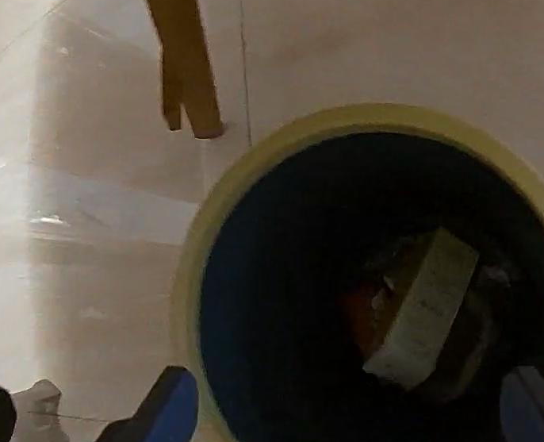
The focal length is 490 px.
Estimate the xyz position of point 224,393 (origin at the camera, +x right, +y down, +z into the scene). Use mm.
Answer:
(-32, 108, 294)

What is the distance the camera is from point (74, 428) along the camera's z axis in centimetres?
70.3

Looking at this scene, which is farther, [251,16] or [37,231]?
[37,231]

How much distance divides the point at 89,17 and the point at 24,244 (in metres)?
0.43

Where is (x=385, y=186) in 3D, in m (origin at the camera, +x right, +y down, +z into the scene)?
(0.084, -0.026, 0.351)

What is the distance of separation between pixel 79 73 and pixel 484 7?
0.66 meters

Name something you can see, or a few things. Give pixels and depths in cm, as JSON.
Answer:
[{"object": "pale rectangular cardboard box", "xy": [420, 316], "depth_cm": 38.0}]

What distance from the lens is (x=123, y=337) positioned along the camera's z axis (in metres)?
0.66

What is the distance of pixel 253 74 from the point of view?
1.957 feet

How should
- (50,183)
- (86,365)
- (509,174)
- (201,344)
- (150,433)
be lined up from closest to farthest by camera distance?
(150,433), (509,174), (201,344), (86,365), (50,183)

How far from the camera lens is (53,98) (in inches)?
32.33

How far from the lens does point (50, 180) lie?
0.79 metres

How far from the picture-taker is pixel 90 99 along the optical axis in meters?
0.76

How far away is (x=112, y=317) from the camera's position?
26.54 inches

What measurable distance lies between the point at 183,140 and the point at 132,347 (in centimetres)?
29.1

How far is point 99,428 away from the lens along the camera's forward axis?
0.67 m

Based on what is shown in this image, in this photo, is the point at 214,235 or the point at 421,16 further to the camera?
the point at 421,16

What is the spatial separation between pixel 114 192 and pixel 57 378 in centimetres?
32.8
